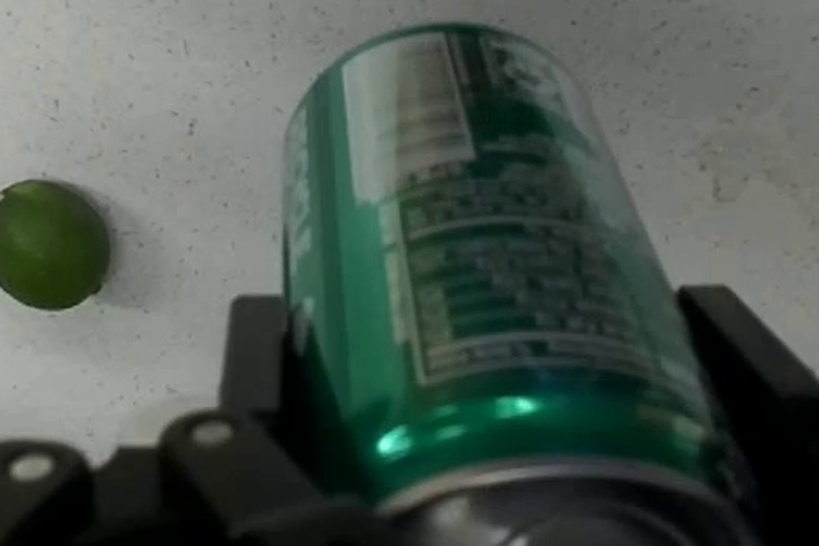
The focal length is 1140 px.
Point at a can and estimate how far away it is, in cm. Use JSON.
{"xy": [506, 402], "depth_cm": 12.4}
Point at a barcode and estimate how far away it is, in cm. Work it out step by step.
Location: (403, 89)
Edges: (348, 128), (464, 103)
Size in the image = sqrt((464 - 348)^2 + (128 - 103)^2) = 119 px
Real size ≈ 1.8 cm
Distance = focal length * real size / size in the image = 1140 * 1.8 / 119 = 17.2 cm
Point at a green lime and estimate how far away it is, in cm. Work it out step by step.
Location: (47, 249)
Edges: (45, 180), (45, 308)
Size in the image = 308 - 180 = 128 px
Real size ≈ 6.2 cm
Distance = focal length * real size / size in the image = 1140 * 6.2 / 128 = 55.2 cm
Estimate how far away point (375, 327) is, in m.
0.140
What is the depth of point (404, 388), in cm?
13.1
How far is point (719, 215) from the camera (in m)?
0.562
